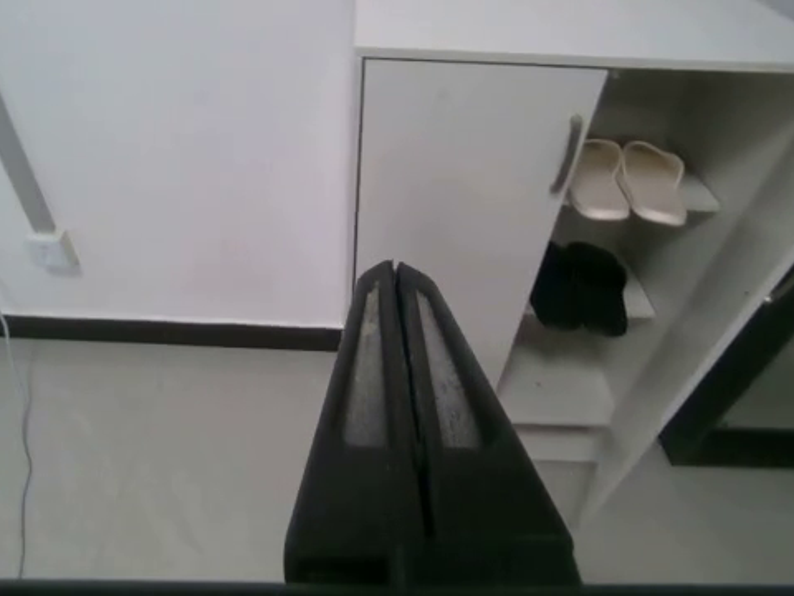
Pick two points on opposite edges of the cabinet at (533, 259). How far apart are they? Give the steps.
Actual size: about 47.9 cm
Endpoints: (356, 258), (792, 261)
Size in the image = sqrt((792 - 356)^2 + (261 - 258)^2) = 436 px
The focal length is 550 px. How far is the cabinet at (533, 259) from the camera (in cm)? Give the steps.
Distance = focal length * actual size / size in the image = 550 * 47.9 / 436 = 60.4 cm
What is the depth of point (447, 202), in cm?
60.6
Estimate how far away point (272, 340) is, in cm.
116.6
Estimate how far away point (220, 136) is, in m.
0.845
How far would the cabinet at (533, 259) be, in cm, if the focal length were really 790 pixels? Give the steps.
Distance = focal length * actual size / size in the image = 790 * 47.9 / 436 = 86.8 cm
